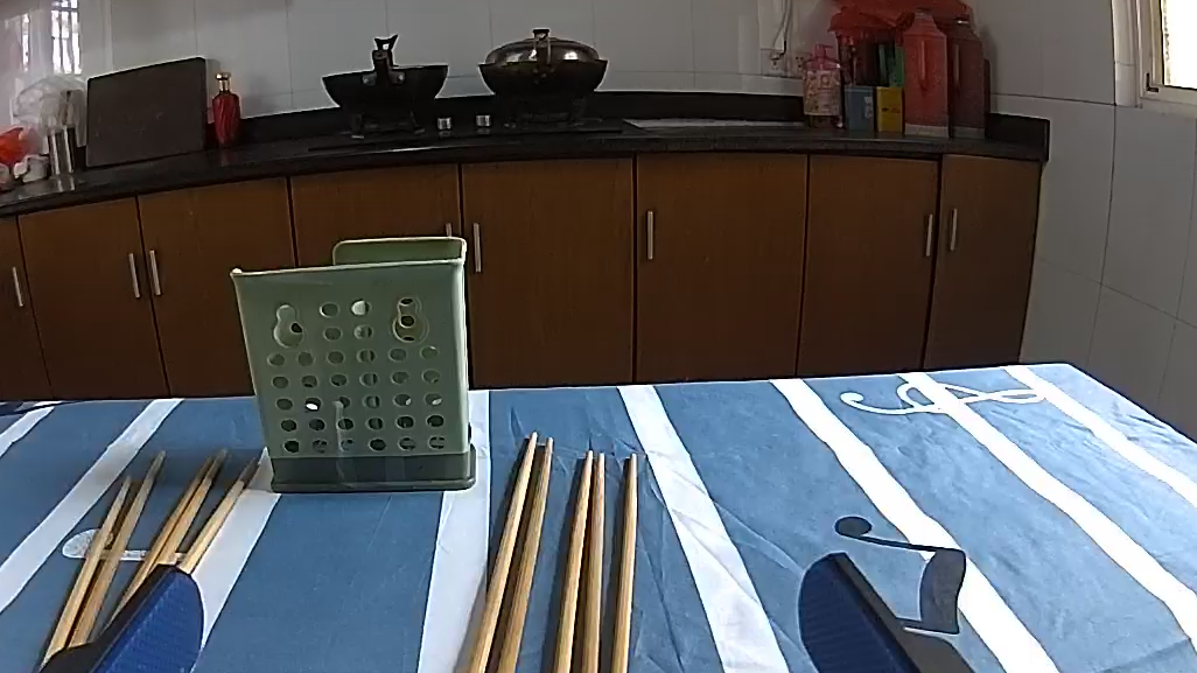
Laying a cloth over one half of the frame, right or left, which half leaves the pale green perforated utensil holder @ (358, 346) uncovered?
right
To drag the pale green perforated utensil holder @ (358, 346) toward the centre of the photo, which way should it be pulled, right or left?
right
